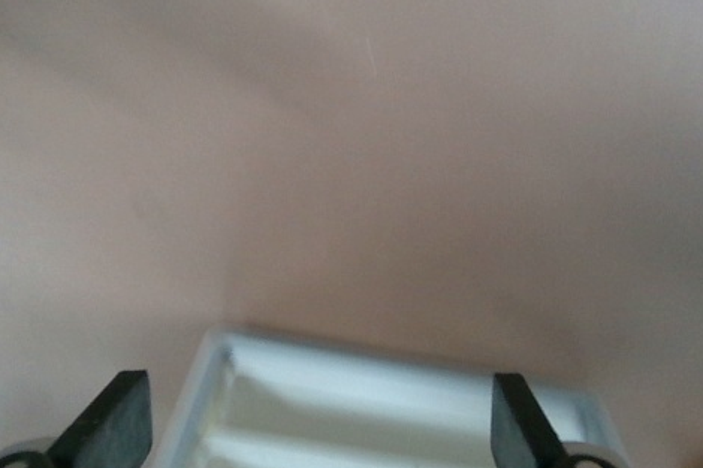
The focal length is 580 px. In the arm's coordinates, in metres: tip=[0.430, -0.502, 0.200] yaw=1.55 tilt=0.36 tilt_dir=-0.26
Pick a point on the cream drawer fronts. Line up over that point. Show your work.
Cream drawer fronts: pixel (368, 456)
Spot straight below the gripper: (369, 143)
Offset right in the picture: about 0.004 m
Offset up in the picture: about -0.174 m
Picture right, in the arm's axes = (cos(yaw), sin(yaw)) = (cos(1.55), sin(1.55)) = (0.021, 1.000)
Picture up, in the arm's axes = (-sin(yaw), cos(yaw)) = (-1.000, 0.021)
Move = offset right * picture right + offset up * picture up = 0.004 * (0.021, 1.000) + (-0.174) * (-1.000, 0.021) = (0.174, 0.000) m
Target = tip + move = (0.430, -0.502) + (0.174, 0.000) = (0.604, -0.502) m
Length of the move = sqrt(0.174^2 + 0.000^2) = 0.174 m
Lined up to begin with (within 0.02 m)? 0.174 >= 0.02, so no
